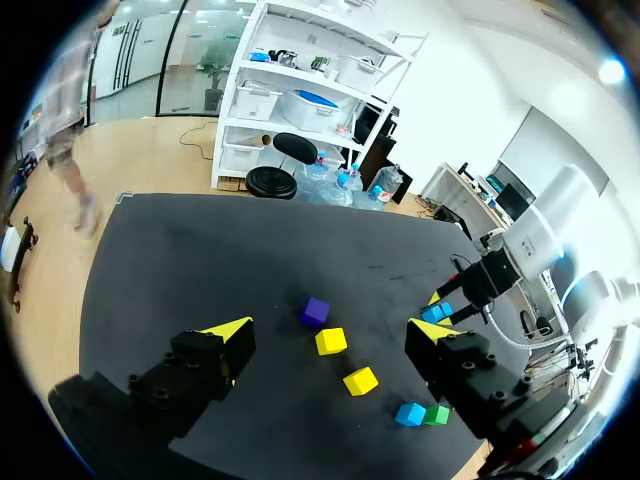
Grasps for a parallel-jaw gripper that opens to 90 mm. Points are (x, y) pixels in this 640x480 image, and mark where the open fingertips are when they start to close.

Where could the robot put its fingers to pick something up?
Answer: [[329, 324], [342, 360]]

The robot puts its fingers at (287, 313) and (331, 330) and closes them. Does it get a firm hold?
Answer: No

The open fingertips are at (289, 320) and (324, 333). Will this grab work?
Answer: No

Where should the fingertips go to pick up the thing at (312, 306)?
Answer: [[295, 307], [327, 322]]

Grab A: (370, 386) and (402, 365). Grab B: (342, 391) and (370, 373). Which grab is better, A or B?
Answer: B

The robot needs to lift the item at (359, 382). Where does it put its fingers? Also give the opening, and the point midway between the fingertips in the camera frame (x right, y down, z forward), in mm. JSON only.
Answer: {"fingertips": [[338, 392], [373, 371]], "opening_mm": 66, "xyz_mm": [38, 189, 243]}

